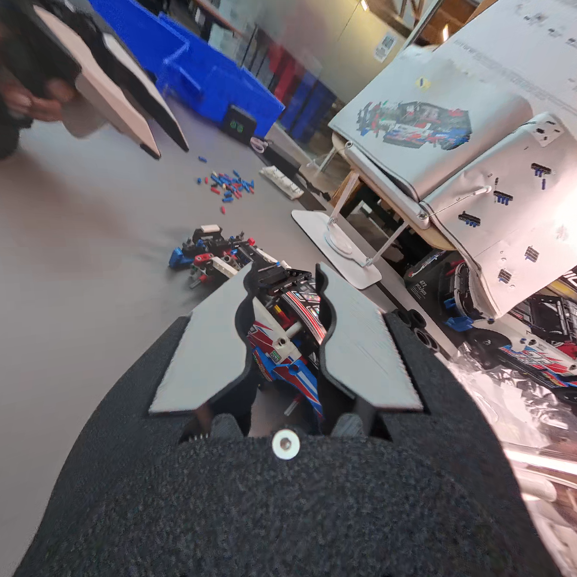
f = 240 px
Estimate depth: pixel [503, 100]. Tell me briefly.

Seen from the camera, pixel [503, 100] lies at a depth of 36cm.

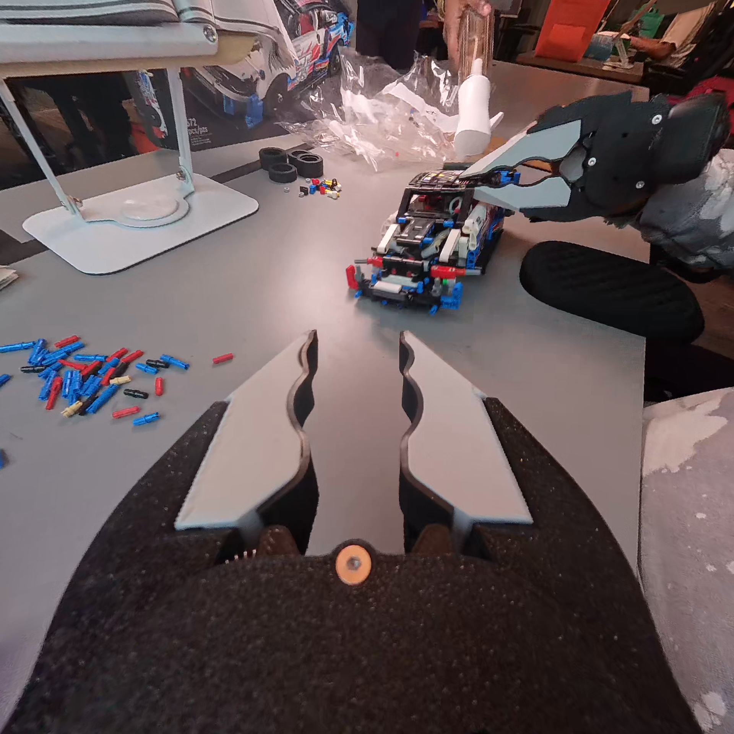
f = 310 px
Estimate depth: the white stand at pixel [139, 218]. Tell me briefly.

Seen from the camera, the white stand at pixel [139, 218] lies at a depth of 37cm.

